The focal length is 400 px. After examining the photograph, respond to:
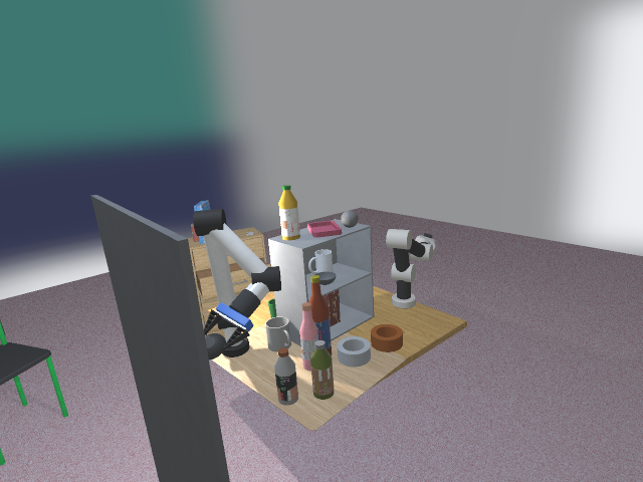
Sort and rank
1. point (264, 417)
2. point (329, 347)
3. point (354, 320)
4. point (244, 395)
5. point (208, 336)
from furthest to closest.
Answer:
point (244, 395)
point (264, 417)
point (354, 320)
point (329, 347)
point (208, 336)

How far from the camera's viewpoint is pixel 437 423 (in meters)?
2.25

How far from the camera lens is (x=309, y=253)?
64.22 inches

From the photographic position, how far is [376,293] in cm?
189.4

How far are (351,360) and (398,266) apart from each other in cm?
50.4

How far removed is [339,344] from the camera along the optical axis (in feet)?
4.58

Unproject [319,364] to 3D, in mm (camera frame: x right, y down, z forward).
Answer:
(-4, 359, 1168)

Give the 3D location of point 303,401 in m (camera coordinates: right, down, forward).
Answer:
(-0.053, 0.481, 1.201)

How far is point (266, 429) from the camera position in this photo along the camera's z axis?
90.43 inches

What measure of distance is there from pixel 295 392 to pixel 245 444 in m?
1.25

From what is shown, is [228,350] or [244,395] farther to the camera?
[244,395]

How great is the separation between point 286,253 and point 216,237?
275mm

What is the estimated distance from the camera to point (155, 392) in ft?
4.55

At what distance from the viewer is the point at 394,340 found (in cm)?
140.7

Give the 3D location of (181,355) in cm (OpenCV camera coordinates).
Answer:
(-34.4, 28.3, 98.4)

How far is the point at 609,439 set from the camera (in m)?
2.06

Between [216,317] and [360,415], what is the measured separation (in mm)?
1507

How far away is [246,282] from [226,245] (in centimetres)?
173.7

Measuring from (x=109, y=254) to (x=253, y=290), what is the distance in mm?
636

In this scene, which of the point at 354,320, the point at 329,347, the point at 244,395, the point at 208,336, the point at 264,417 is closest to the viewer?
the point at 208,336

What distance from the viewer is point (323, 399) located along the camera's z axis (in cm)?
120.2

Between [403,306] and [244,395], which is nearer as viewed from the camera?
[403,306]

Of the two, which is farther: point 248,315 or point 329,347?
point 329,347
